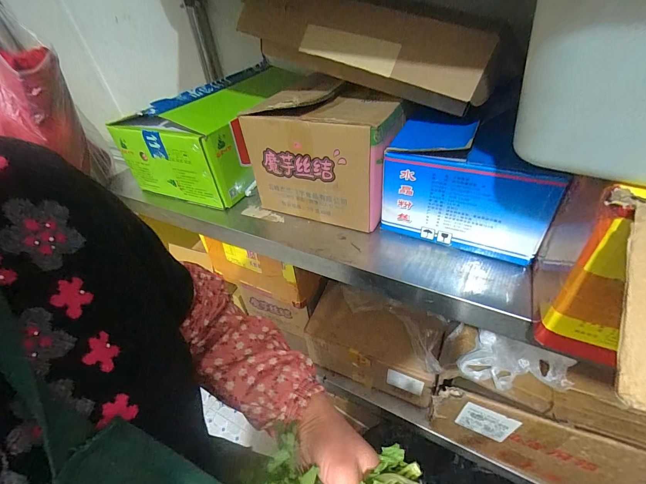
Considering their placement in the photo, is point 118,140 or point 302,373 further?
point 118,140

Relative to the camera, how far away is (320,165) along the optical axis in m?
0.458

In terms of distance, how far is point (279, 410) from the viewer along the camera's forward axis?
326mm

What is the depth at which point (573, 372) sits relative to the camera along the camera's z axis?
20.38 inches

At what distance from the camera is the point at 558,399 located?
0.497 metres

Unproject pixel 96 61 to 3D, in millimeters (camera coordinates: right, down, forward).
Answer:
(-888, -707, 1194)

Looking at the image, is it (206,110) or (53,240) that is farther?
(206,110)

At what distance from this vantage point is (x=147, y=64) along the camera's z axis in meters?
1.095

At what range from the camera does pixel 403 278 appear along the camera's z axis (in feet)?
1.400

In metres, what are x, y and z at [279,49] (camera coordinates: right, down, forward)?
(-0.071, -0.313, 0.494)

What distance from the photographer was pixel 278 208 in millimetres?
567

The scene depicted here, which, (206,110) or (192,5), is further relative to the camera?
(192,5)

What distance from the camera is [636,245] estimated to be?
0.669ft

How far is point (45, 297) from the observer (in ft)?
0.589

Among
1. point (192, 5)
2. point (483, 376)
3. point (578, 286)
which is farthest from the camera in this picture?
point (192, 5)

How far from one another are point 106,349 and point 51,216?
91mm

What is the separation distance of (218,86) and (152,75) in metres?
0.688

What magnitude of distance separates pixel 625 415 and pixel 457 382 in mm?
232

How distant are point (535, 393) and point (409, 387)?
227mm

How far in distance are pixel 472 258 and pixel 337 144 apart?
0.257 m

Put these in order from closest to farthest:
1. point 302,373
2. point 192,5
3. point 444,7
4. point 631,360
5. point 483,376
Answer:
point 631,360 < point 302,373 < point 444,7 < point 483,376 < point 192,5

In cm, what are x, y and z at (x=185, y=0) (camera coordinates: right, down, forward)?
(-38.1, -66.8, 84.2)

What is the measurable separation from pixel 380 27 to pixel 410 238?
32.8 centimetres
